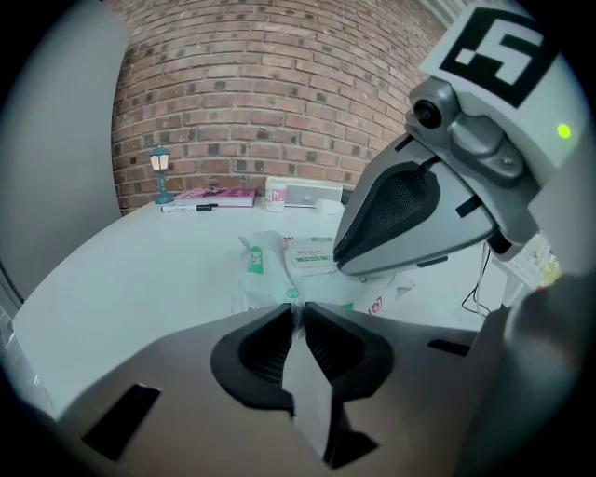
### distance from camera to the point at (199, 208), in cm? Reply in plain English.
I'd say 31.4 cm.

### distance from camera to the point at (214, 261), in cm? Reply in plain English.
I'd say 17.1 cm.

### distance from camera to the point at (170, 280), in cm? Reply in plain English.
I'd say 12.7 cm.

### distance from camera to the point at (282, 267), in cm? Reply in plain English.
I'd say 12.9 cm.

